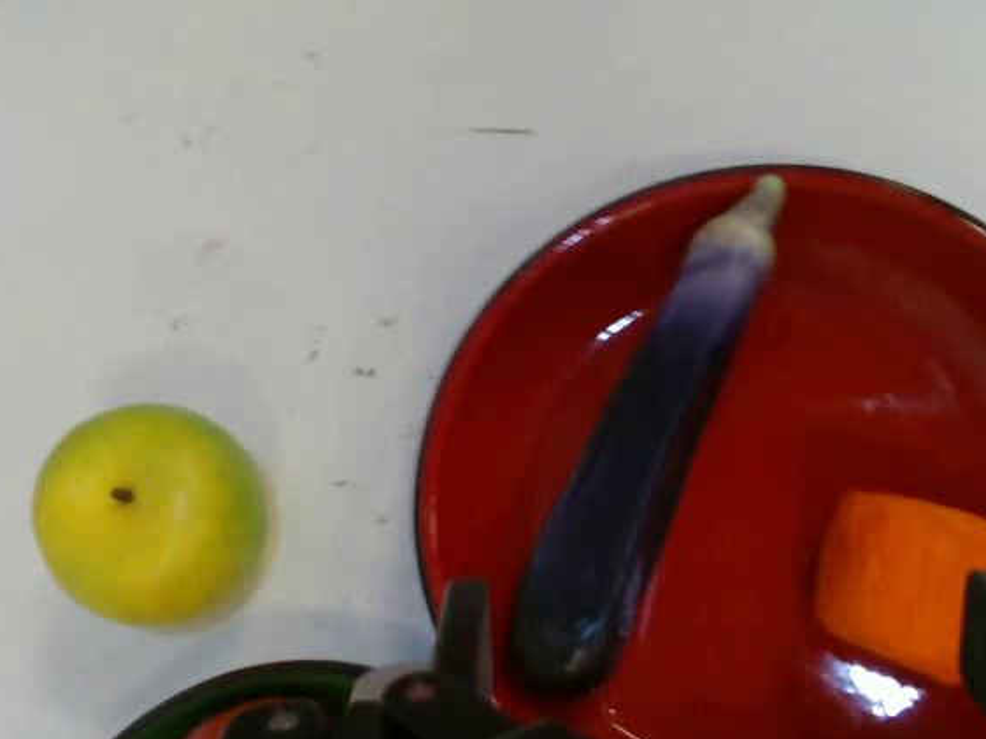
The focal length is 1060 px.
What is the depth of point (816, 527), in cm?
39.0
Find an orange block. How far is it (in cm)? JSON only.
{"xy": [920, 581], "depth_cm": 32.0}
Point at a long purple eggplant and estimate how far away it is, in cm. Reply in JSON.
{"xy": [639, 464], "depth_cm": 37.5}
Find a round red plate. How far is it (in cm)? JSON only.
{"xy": [946, 299], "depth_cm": 39.1}
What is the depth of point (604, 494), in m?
0.373
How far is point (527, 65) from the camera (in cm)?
47.7
